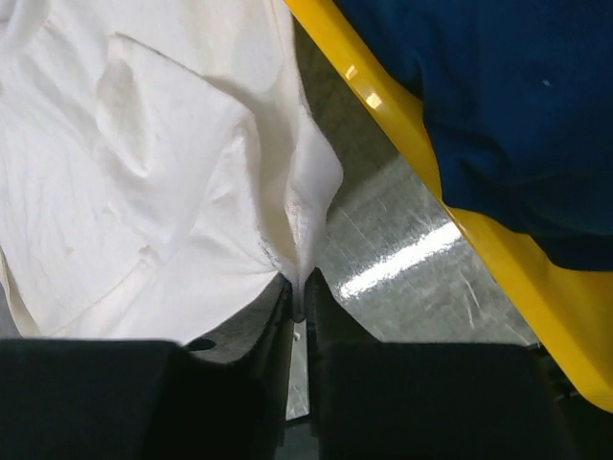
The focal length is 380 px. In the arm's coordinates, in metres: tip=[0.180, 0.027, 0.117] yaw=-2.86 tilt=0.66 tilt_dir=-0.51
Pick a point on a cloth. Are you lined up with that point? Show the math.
Cloth: pixel (510, 74)
Where the gripper would land, going straight down: (390, 195)
Error right in the picture ≈ 0.059 m
Error up in the picture ≈ 0.074 m
Picture right, in the arm's axes = (cos(yaw), sin(yaw)) = (cos(-2.86), sin(-2.86)) = (-0.961, -0.278)
Picture up, in the arm's axes = (-sin(yaw), cos(yaw)) = (0.278, -0.961)
Move = error right × picture right + error up × picture up = 0.059 × (-0.961, -0.278) + 0.074 × (0.278, -0.961) = (-0.036, -0.088) m
Target = tip + move = (0.180, 0.027) + (-0.036, -0.088) = (0.144, -0.061) m
Length of the move = √((-0.036)² + (-0.088)²) = 0.095 m
Lined up (within 0.02 m)? 0.095 ≥ 0.02, so no
